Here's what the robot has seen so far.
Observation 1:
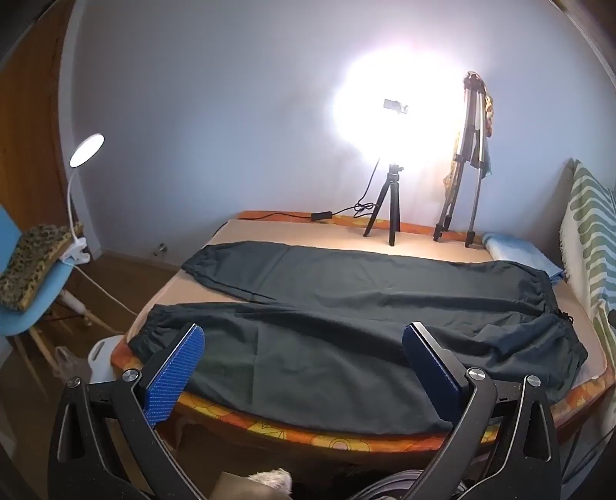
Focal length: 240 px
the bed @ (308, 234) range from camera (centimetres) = 60.5
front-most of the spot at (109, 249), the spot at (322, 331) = spot at (322, 331)
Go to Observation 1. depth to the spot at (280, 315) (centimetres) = 35.1
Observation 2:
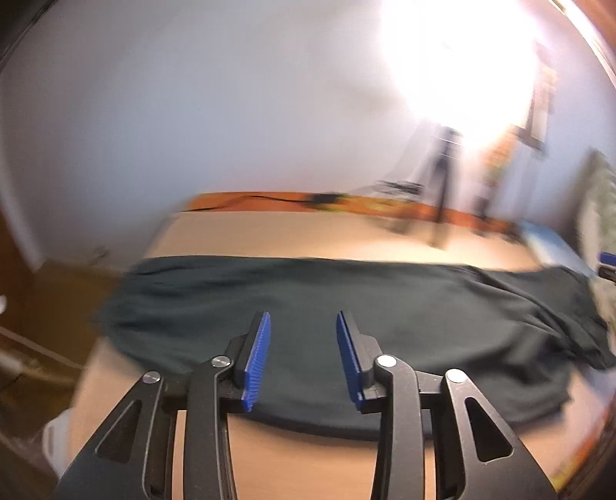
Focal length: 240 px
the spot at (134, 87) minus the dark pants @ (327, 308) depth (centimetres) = 6.9
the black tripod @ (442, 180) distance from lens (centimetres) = 31.3
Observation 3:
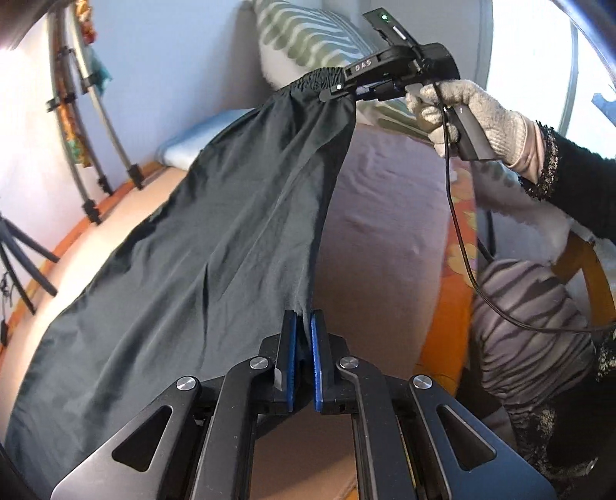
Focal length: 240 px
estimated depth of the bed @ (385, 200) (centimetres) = 29.0
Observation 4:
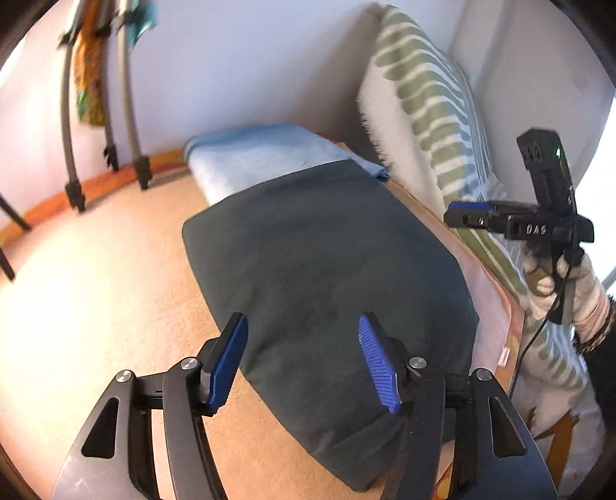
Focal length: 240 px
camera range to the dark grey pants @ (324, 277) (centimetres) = 20.7
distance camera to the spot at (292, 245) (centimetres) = 21.3
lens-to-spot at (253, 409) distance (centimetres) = 14.9
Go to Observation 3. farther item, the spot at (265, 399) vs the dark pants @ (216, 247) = dark pants @ (216, 247)
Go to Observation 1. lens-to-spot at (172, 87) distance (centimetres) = 59.1
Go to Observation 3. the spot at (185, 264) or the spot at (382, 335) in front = spot at (382, 335)
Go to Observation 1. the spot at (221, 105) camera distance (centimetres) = 60.9
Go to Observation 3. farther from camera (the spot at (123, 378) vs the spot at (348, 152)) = spot at (348, 152)
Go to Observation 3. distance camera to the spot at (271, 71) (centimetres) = 51.2
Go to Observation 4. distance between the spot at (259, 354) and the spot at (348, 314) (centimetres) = 8.2
